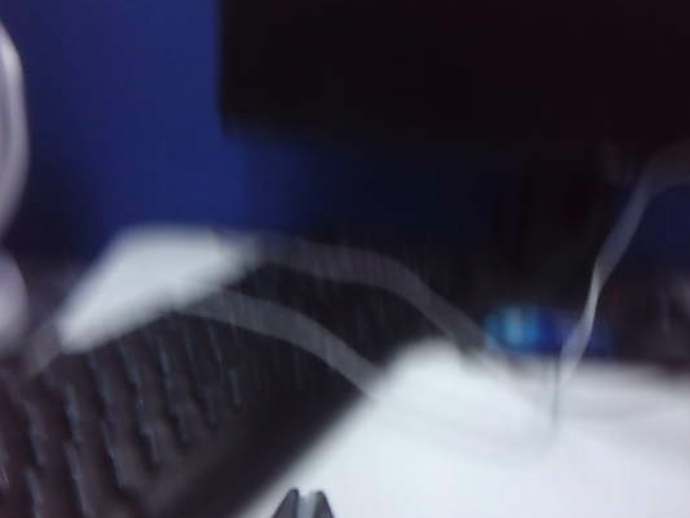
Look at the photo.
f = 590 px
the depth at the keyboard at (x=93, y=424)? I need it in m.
0.285 meters

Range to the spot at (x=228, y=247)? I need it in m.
0.560 meters

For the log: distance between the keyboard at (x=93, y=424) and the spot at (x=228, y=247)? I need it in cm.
28.9 centimeters

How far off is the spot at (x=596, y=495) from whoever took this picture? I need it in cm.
31.5 centimeters

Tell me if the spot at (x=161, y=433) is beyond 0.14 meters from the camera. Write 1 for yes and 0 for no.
1

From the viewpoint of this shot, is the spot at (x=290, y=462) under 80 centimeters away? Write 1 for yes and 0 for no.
1

